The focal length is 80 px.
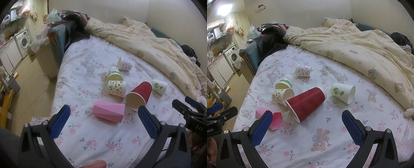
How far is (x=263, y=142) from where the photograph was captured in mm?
204

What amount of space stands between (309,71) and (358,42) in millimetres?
501

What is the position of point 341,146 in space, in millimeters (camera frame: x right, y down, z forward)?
(90, 178, 183)

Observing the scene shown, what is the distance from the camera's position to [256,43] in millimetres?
551

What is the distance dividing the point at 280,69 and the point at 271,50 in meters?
0.457

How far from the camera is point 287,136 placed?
0.231 metres

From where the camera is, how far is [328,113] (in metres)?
0.281

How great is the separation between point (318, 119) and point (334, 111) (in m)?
0.066

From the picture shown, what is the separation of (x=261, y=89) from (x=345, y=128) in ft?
1.422

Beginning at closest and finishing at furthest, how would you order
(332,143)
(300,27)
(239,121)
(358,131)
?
(358,131), (332,143), (239,121), (300,27)

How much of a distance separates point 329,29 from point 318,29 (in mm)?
167

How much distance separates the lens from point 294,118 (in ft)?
0.925

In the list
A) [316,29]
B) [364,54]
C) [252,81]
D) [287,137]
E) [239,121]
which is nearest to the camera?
[287,137]

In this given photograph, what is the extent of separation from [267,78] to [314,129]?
40.4 cm

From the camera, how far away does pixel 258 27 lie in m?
1.041

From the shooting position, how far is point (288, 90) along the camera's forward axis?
30.3cm

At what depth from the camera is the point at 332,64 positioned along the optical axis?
48.0cm

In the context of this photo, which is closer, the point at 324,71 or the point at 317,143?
the point at 317,143

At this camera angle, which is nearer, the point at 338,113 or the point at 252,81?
the point at 338,113

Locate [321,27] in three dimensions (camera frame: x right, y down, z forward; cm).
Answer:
(17.9, -85.8, 108.0)

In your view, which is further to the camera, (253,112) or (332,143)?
(253,112)

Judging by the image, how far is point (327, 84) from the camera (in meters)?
0.384

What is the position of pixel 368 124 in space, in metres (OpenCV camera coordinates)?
(0.196, 0.131, 0.209)
